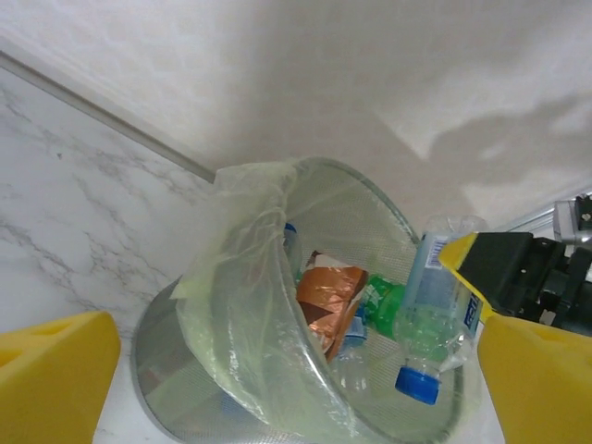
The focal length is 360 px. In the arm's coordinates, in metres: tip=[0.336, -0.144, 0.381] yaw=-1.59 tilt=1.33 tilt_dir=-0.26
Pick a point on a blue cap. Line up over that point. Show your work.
Blue cap: at (420, 386)
Spot straight below the gripper: below the picture
Offset right in the picture ~ 0.215 m
Offset up in the picture ~ 0.049 m
Picture right, in the arm's axes = (cos(yaw), sin(yaw)) = (cos(-1.59), sin(-1.59)) = (-0.019, -1.000)
Picture up, in the arm's axes = (-sin(yaw), cos(yaw)) = (1.000, -0.019)
Move = offset right * picture right + offset up * picture up = 0.215 * (-0.019, -1.000) + 0.049 * (1.000, -0.019) = (0.045, -0.216) m
Goal = tip + move = (0.336, -0.144) + (0.045, -0.216) = (0.381, -0.360) m
Distance to move = sqrt(0.045**2 + (-0.216)**2) = 0.221 m
Lined up already (within 0.02 m)? 0.221 >= 0.02, so no
